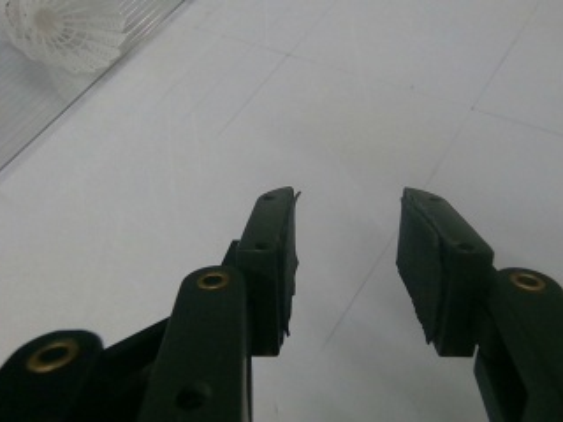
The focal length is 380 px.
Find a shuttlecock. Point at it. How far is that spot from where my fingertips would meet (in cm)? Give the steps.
Where the fingertips would meet: at (347, 240), depth ≈ 11.2 cm
Shuttlecock: at (64, 29), depth ≈ 31.3 cm
Forward = object depth − fingertip depth = 31.3 − 11.2 = 20.1 cm
Right of the fingertips ≈ -21.8 cm
Down from the fingertips ≈ -16.0 cm
Straight-line distance = √(forward² + right² + down²) = √(20.1² + (-21.8)² + (-16.0)²) = 33.7 cm
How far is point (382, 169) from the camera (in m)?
0.186
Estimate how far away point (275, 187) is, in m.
0.195
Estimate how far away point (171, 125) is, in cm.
23.6
